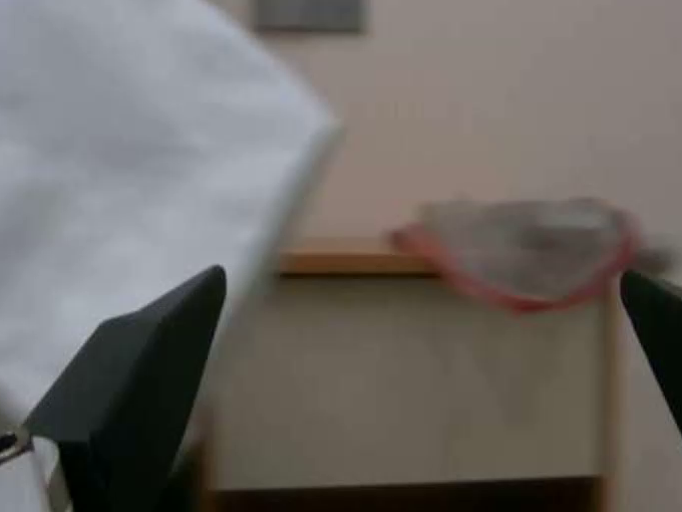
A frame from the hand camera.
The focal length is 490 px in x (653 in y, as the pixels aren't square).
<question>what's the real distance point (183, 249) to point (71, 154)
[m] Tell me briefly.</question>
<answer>distance from point (183, 249) to point (71, 154) is roughly 0.041 metres</answer>
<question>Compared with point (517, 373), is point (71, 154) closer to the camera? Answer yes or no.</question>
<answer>Yes.</answer>
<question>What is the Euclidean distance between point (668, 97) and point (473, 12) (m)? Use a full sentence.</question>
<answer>Taking depth into account, point (668, 97) and point (473, 12) are 0.336 metres apart.</answer>
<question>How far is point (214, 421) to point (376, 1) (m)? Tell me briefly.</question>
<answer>Going straight from point (214, 421) to point (376, 1) covers 0.542 metres.</answer>
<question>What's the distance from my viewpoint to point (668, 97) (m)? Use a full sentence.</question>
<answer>From where the picture was taken, point (668, 97) is about 0.758 metres away.</answer>
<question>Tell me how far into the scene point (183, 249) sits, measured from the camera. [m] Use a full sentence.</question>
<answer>Seen from the camera, point (183, 249) lies at a depth of 0.163 metres.</answer>
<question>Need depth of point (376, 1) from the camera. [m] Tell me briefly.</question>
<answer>The image puts point (376, 1) at a depth of 0.765 metres.</answer>
